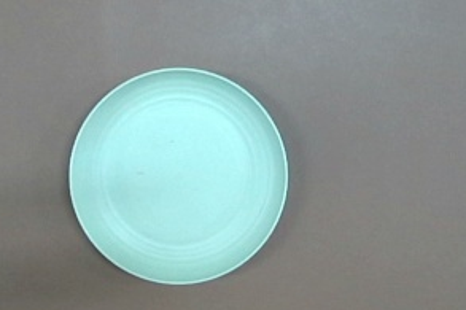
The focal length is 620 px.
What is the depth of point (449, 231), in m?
0.672
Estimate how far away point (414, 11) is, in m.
0.646
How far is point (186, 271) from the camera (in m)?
0.651
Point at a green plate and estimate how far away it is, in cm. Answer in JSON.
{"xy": [177, 164], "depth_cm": 65.1}
